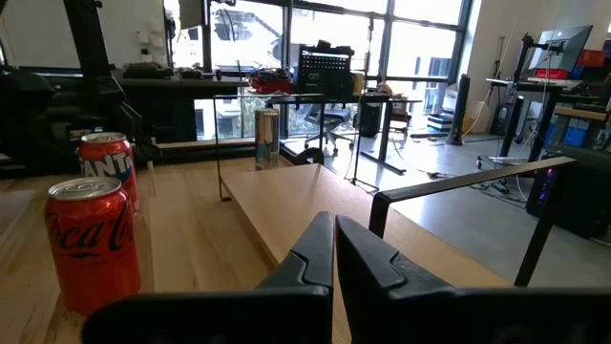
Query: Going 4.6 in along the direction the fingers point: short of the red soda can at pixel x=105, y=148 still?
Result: yep
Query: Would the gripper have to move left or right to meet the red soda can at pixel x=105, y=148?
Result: Confirmed: left.
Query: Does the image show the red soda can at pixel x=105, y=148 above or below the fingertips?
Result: In the image, the red soda can at pixel x=105, y=148 is above the fingertips.
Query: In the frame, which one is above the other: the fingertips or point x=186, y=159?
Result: Point x=186, y=159 appears above the fingertips in the frame.
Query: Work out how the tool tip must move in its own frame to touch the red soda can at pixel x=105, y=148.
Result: The gripper should go 10.9 in left, 2.1 in down and 11.3 in forward.
